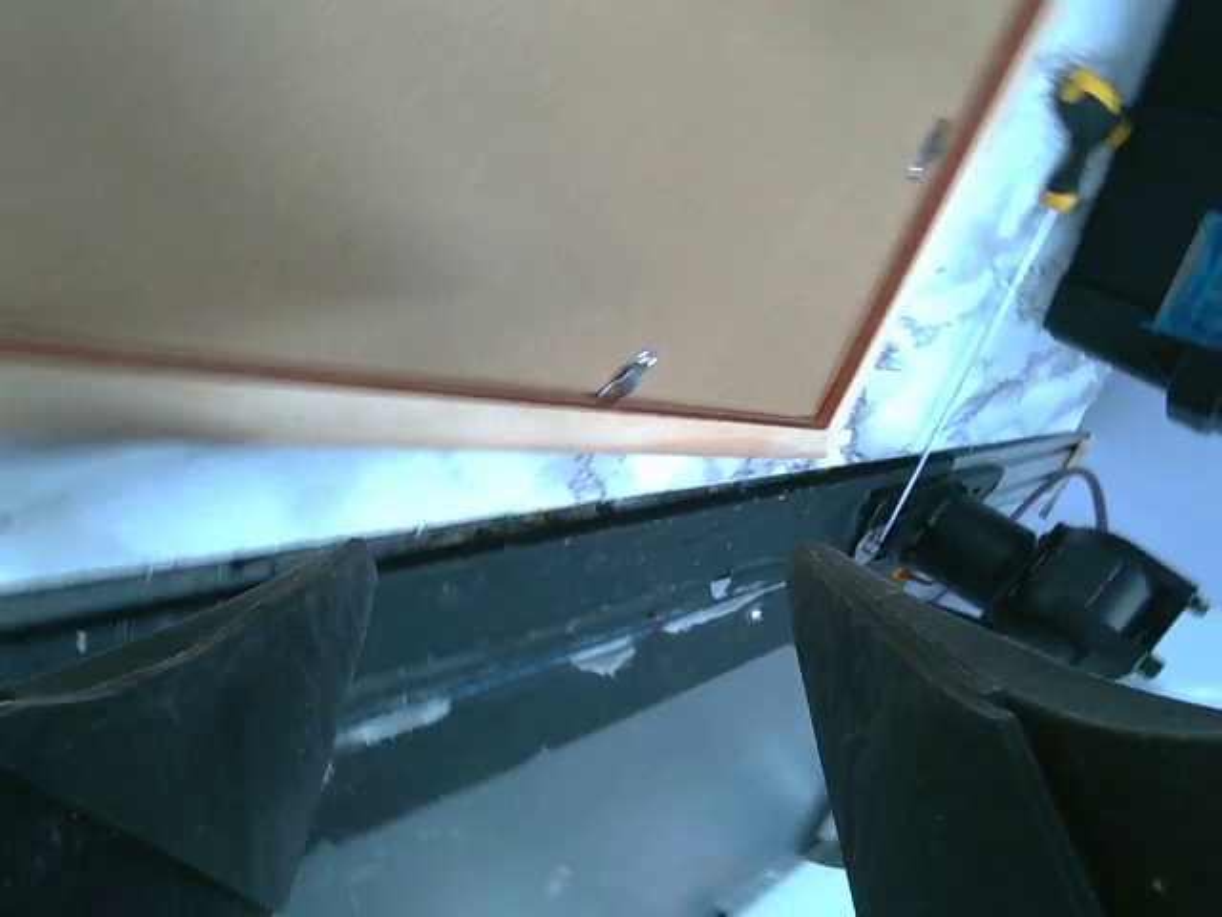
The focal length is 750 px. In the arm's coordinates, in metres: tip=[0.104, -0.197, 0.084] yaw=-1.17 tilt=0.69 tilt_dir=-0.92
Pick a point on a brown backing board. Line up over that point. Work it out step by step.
Brown backing board: pixel (184, 180)
Going straight down, the gripper lands at: (436, 418)
Offset right in the picture ≈ -0.034 m
Offset up in the picture ≈ 0.064 m
Picture right, in the arm's axes = (cos(yaw), sin(yaw)) = (cos(-1.17), sin(-1.17)) = (0.390, -0.921)
Picture up, in the arm's axes = (-sin(yaw), cos(yaw)) = (0.921, 0.390)
Move = offset right * picture right + offset up * picture up = -0.034 * (0.390, -0.921) + 0.064 * (0.921, 0.390) = (0.046, 0.056) m
Target = tip + move = (0.104, -0.197) + (0.046, 0.056) = (0.150, -0.141) m
Distance to move = sqrt(0.046^2 + 0.056^2) = 0.072 m
Already lined up (within 0.02 m)? 0.072 >= 0.02, so no
